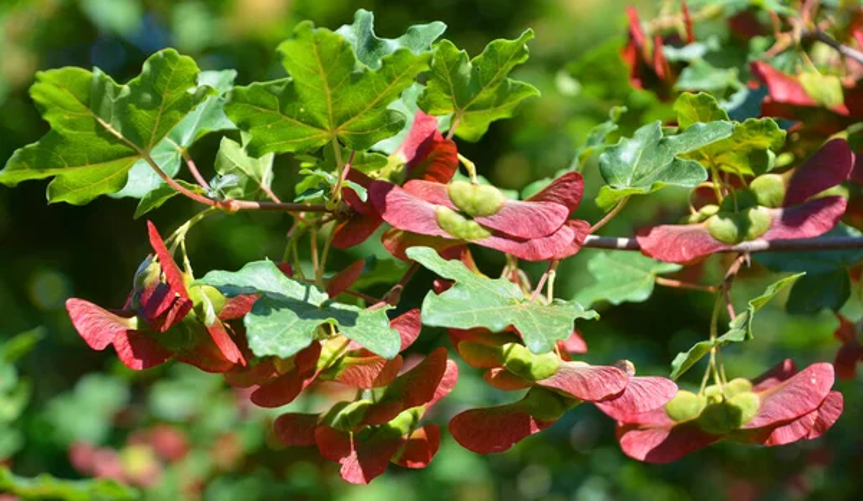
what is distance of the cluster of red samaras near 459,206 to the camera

33.7 centimetres.

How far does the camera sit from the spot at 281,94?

31.9 centimetres.

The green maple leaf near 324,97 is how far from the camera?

31.9 centimetres.

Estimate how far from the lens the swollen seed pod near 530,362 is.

32.6 centimetres.

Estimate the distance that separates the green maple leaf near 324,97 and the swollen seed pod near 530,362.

7.0 centimetres.

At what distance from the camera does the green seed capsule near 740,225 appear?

35.9 centimetres.

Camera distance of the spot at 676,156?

35.0 centimetres.

